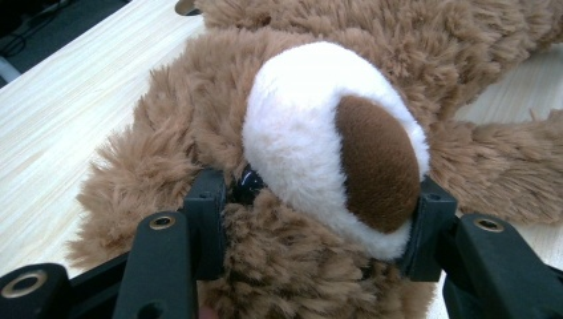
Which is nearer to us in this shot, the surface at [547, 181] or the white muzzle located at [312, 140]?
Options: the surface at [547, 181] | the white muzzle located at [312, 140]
the white muzzle located at [312, 140]
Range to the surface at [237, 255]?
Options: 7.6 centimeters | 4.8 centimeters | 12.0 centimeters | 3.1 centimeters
7.6 centimeters
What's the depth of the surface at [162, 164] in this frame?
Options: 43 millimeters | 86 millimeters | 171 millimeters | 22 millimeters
86 millimeters
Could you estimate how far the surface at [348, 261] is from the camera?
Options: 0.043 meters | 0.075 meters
0.075 meters
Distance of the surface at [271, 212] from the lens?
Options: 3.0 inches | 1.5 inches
3.0 inches
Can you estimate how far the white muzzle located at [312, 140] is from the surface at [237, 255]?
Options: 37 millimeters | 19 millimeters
37 millimeters
